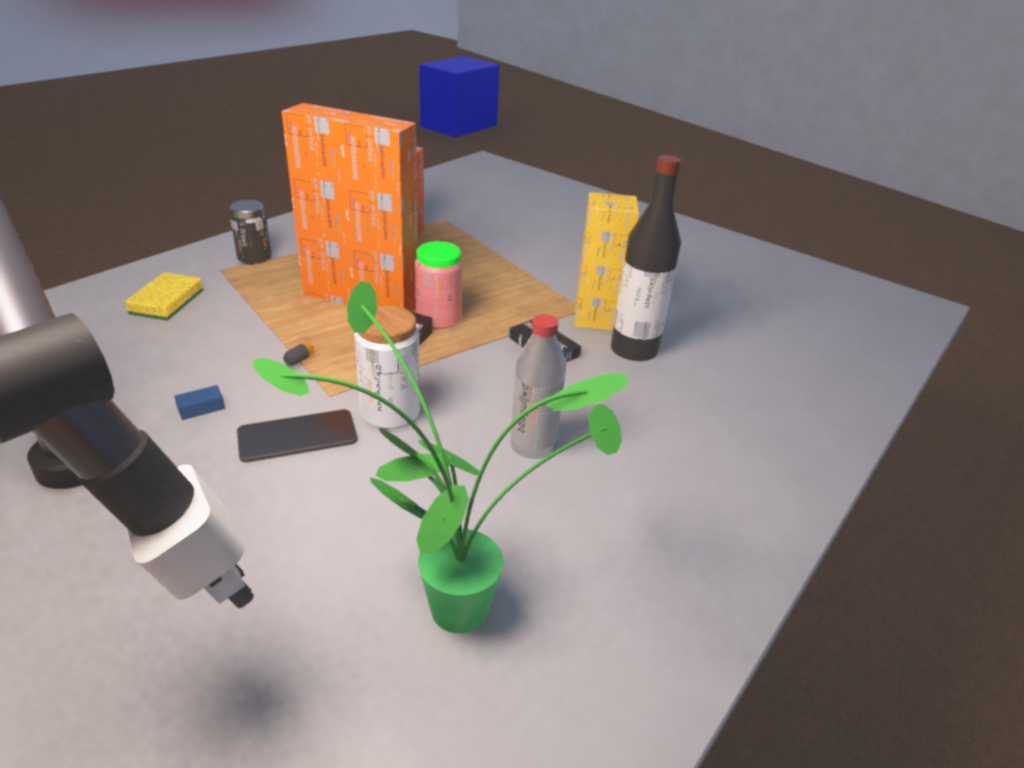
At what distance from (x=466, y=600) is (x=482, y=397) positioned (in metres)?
0.40

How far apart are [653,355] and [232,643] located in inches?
28.09

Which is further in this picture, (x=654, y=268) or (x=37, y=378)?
(x=654, y=268)

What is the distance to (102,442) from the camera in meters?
0.47

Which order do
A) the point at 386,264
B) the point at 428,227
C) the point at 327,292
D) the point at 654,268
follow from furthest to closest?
the point at 428,227 → the point at 327,292 → the point at 386,264 → the point at 654,268

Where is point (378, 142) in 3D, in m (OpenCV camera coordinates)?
(-0.187, -0.338, 1.019)

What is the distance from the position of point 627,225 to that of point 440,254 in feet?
0.93

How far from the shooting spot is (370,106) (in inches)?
179.25

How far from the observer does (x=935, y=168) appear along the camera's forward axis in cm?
367.8

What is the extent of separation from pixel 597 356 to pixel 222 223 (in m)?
2.37

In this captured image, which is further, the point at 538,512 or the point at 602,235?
the point at 602,235

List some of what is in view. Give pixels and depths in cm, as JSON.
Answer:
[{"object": "plug", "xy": [298, 354], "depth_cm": 104.2}]

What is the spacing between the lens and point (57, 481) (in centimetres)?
81.4

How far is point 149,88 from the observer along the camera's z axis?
4.58m

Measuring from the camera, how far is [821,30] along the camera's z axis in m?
3.88

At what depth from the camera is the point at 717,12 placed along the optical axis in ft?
14.11

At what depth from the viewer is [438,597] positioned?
26.10 inches

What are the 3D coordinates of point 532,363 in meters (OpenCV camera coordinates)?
(0.024, -0.024, 0.844)
